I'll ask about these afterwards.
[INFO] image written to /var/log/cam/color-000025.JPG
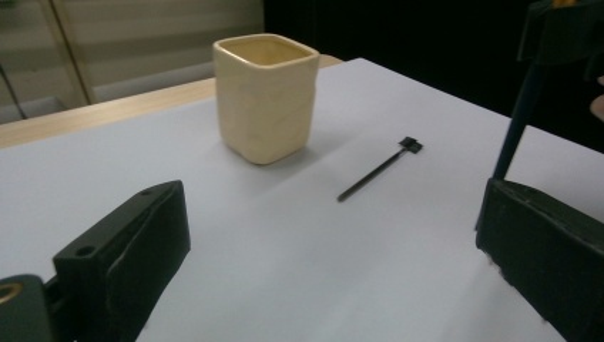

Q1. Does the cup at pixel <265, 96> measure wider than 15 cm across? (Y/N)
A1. N

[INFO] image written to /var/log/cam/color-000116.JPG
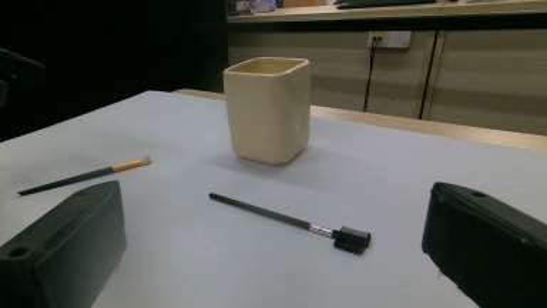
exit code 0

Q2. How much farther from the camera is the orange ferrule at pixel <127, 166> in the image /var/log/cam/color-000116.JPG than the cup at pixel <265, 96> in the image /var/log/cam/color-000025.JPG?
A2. 12.7 cm

